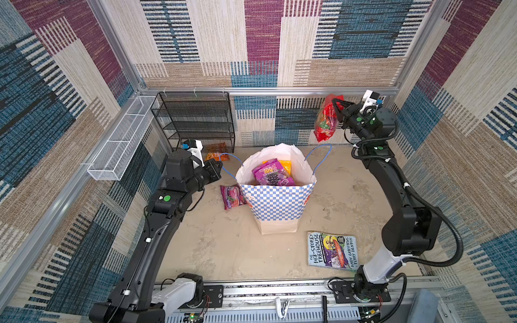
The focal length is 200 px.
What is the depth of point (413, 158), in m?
0.901
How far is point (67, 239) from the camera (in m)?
0.597
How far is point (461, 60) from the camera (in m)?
0.677
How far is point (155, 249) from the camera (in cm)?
42.3
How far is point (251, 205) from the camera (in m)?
0.787
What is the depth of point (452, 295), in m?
0.734
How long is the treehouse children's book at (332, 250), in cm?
19.7
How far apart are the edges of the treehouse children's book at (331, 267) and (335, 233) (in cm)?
13.3
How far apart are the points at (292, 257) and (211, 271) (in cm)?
32.9
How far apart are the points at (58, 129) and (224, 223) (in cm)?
65.3
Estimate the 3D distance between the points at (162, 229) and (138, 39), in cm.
77.9
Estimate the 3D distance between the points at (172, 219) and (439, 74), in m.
1.028
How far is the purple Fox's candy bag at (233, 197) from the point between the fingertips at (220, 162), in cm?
31.0
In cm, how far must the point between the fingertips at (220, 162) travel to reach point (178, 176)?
22.7
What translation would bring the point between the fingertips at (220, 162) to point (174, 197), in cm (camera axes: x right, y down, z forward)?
-6.0, 8.6, -23.7
